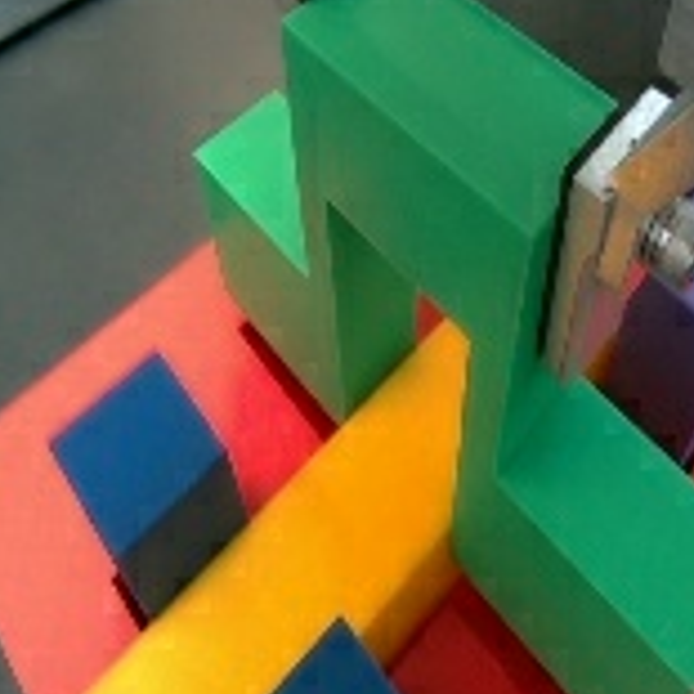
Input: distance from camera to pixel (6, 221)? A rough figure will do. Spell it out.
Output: thirty-five centimetres
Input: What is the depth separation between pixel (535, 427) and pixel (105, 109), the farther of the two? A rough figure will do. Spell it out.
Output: twenty-four centimetres
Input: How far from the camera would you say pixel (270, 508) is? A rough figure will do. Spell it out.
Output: eighteen centimetres
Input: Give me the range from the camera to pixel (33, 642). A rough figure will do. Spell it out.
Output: twenty centimetres
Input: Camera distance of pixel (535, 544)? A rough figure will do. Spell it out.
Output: fourteen centimetres
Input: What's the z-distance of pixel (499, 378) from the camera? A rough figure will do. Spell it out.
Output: thirteen centimetres
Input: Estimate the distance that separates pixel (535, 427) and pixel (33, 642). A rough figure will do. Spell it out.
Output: fifteen centimetres
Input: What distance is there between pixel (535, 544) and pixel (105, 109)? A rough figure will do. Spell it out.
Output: thirty-two centimetres
